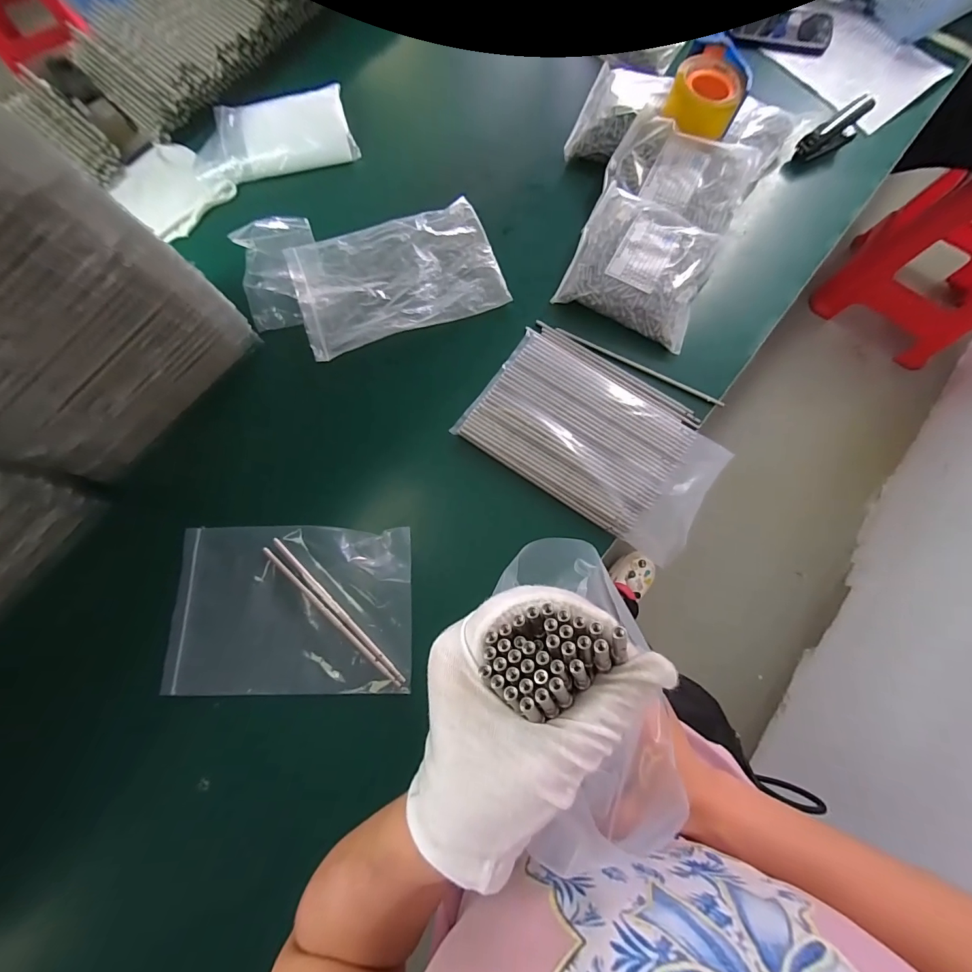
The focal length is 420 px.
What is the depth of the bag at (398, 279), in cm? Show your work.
Edge pixels: (299, 307), (491, 247)
Real size ≈ 30.1 cm
Apparent size = √((491 - 299)² + (307 - 247)²) = 201 px
Depth = focal length × real size / apparent size = 420 × 30.1 / 201 = 62.9 cm
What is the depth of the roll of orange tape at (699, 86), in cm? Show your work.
Edge pixels: (730, 43), (694, 136)
Real size ≈ 14.7 cm
Apparent size = √((730 - 694)² + (136 - 43)²) = 100 px
Depth = focal length × real size / apparent size = 420 × 14.7 / 100 = 61.7 cm
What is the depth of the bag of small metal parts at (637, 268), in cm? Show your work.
Edge pixels: (581, 231), (704, 283)
Real size ≈ 19.1 cm
Apparent size = √((704 - 581)² + (283 - 231)²) = 134 px
Depth = focal length × real size / apparent size = 420 × 19.1 / 134 = 59.9 cm
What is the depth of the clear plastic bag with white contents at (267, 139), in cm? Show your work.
Edge pixels: (195, 163), (351, 133)
Real size ≈ 25.8 cm
Apparent size = √((351 - 195)² + (163 - 133)²) = 159 px
Depth = focal length × real size / apparent size = 420 × 25.8 / 159 = 68.2 cm
